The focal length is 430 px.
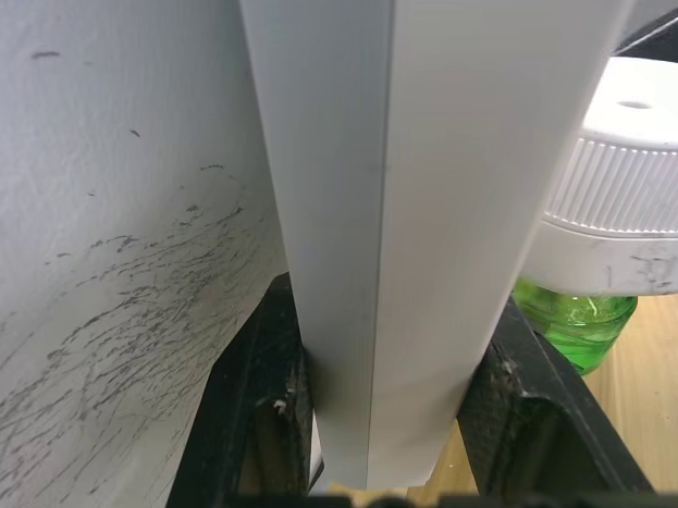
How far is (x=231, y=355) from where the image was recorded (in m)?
0.07

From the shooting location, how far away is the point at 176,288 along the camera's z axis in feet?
0.30

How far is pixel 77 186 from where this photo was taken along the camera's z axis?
0.07 meters

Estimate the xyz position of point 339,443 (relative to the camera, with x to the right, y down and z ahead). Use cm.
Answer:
(0.0, 3.7, 8.4)

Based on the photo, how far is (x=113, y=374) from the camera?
86mm

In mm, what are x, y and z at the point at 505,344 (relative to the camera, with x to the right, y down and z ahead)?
(25, 14, 65)

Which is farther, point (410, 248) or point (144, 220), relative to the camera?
point (144, 220)

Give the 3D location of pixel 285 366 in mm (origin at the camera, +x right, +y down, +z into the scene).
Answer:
(-8, 16, 63)

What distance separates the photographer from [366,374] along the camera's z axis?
0.07m

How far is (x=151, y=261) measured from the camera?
3.24 inches

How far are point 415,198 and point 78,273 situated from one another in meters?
0.06

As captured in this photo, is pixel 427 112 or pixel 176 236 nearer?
pixel 427 112

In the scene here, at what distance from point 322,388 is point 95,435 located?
0.05 metres

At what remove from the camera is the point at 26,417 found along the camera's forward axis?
7.3cm

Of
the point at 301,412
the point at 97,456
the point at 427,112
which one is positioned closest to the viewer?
the point at 427,112

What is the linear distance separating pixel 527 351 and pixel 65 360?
0.08 m

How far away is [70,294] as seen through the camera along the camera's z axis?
7.1 cm

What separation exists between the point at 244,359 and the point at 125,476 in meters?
0.06

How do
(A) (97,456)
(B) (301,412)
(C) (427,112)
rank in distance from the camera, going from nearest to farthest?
(C) (427,112)
(B) (301,412)
(A) (97,456)

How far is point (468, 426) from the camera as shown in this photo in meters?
0.07

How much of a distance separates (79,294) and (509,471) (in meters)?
0.07

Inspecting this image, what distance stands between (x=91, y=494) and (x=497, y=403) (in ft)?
0.29
